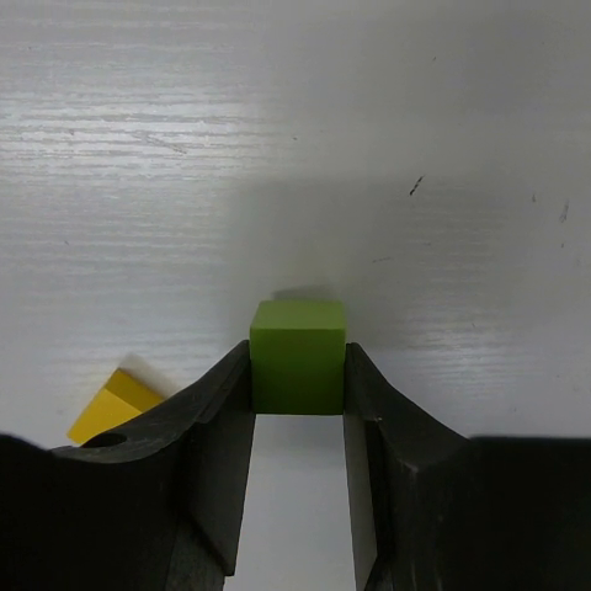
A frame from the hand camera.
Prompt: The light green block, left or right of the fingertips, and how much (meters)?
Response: 0.001 right

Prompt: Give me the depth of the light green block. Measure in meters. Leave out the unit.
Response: 0.125

